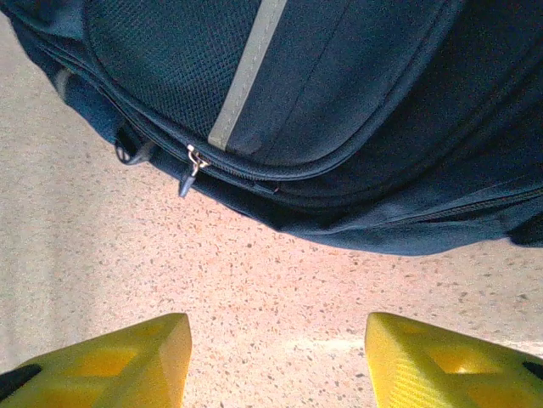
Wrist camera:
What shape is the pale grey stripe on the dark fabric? It is a long, narrow, straight strip.
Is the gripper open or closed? Open
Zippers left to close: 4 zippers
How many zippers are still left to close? 4 zippers
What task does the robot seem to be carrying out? Reaching for a bag
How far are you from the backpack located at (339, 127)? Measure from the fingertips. Around 0.078 m, I'd say.
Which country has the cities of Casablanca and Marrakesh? Casablanca and Marrakesh are in Morocco.
